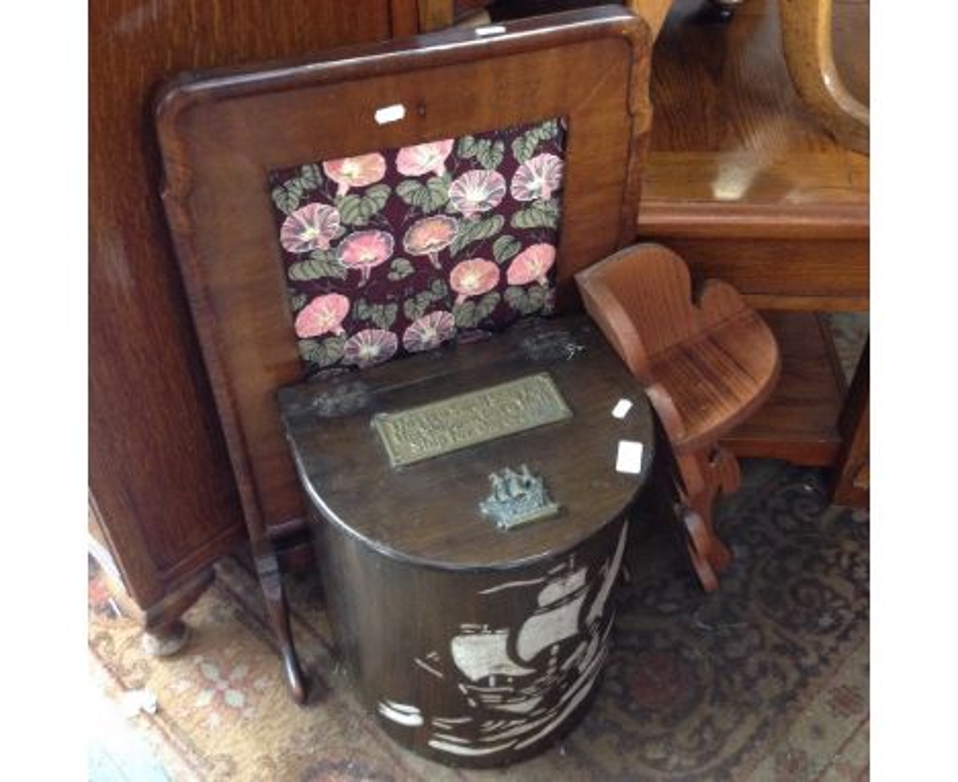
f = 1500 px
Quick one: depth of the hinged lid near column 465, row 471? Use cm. 154.1 cm
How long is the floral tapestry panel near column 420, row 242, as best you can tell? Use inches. 12.0 in
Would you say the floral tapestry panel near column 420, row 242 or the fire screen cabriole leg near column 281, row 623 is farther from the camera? the fire screen cabriole leg
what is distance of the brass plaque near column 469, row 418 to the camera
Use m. 1.580 m
